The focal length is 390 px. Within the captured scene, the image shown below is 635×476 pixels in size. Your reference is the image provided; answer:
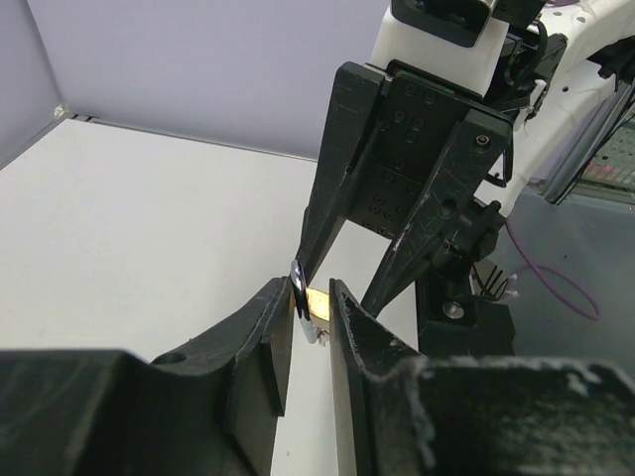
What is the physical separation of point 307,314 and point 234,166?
59.3 centimetres

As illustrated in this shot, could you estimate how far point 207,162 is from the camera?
2.394 feet

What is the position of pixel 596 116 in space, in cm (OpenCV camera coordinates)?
(48.8, -22.3, 68.1)

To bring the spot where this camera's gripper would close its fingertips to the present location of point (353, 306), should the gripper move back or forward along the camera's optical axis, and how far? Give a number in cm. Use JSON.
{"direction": "back", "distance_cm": 3.8}

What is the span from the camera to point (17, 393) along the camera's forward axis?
0.03 m

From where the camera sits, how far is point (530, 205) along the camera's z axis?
766mm

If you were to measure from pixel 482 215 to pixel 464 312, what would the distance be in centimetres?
15.1

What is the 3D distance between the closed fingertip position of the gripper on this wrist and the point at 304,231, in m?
0.06

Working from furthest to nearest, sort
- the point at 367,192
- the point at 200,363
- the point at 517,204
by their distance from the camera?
the point at 517,204 > the point at 367,192 > the point at 200,363

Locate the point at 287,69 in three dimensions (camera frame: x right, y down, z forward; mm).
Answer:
(-64, -318, 715)

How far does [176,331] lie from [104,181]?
333mm

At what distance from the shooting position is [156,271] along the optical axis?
1.763 ft

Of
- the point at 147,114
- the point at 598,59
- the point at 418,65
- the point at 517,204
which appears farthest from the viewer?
the point at 147,114

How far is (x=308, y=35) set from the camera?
668 mm

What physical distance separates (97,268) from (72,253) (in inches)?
1.86

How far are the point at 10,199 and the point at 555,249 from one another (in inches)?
35.63

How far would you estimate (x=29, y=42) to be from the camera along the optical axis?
2.313ft

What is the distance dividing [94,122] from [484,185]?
2.495 feet

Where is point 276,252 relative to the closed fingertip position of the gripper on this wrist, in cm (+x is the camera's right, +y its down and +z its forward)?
(-6.4, 0.0, 44.2)

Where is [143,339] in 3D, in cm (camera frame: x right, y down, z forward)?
(-21.5, 11.8, 46.5)

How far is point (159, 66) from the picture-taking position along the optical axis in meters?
0.74

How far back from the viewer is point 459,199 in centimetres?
18.5

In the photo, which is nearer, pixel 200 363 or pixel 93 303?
pixel 200 363

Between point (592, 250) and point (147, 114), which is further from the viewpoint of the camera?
point (147, 114)

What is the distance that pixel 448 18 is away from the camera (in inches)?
6.45

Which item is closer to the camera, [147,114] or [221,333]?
[221,333]

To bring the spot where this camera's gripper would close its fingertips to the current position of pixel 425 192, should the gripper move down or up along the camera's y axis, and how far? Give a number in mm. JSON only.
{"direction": "up", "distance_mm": 40}
